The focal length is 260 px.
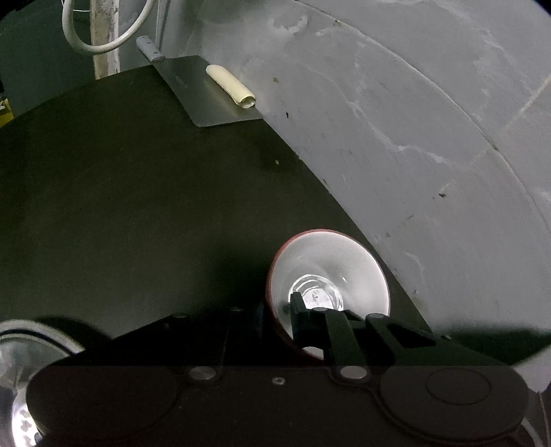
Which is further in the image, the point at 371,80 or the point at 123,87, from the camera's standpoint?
the point at 123,87

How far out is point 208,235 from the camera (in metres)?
0.187

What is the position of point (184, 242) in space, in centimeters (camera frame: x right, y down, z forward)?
(-6.9, 0.3, 17.9)

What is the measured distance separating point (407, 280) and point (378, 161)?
0.110 meters

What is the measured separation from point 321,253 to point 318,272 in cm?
1.5

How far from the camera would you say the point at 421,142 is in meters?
0.152

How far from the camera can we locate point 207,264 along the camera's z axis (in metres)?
0.176

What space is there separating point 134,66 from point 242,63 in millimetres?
375

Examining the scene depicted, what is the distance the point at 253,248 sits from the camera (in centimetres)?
19.3

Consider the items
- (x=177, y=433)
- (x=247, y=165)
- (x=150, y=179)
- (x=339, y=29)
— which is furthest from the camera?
(x=247, y=165)

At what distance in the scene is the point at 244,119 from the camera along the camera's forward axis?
0.258 metres

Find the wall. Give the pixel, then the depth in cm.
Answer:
(430, 155), 15.1 cm

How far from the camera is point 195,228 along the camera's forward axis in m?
0.186

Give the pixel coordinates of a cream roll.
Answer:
[231,86]

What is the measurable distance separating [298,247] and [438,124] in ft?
0.428

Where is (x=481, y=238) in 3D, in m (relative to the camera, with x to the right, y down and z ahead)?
(0.144, 0.000, 0.142)

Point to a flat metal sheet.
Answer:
[207, 100]

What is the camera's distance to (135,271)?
0.518 ft

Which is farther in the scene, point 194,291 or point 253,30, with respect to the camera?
point 253,30

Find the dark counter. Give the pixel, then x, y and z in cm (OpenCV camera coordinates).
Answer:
(138, 213), at (-10.8, -1.9, 17.7)

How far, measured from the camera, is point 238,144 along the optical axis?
0.239 m

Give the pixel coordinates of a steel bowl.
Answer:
[21, 358]
